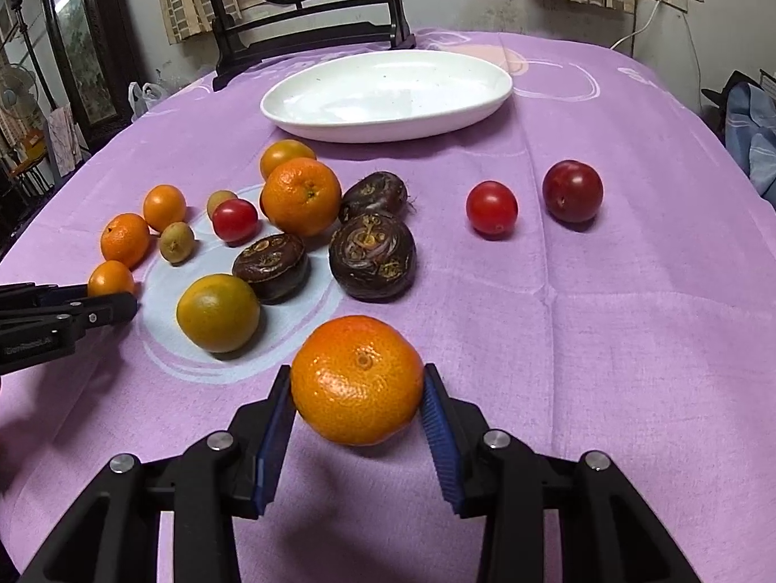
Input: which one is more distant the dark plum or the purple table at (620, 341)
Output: the dark plum
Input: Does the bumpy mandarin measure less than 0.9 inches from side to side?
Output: no
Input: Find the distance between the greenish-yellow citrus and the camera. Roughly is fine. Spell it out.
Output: six inches
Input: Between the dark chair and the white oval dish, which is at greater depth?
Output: the dark chair
